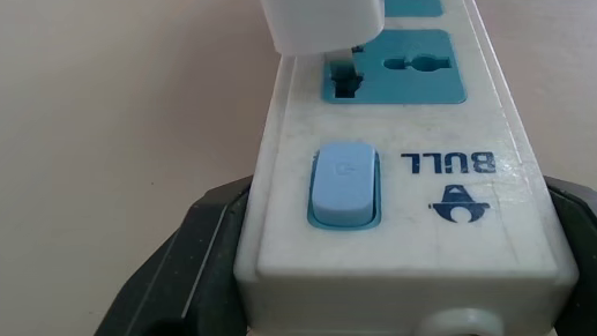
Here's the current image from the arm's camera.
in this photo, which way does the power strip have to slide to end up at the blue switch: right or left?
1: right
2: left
2: left

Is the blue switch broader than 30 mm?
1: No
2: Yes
1: No

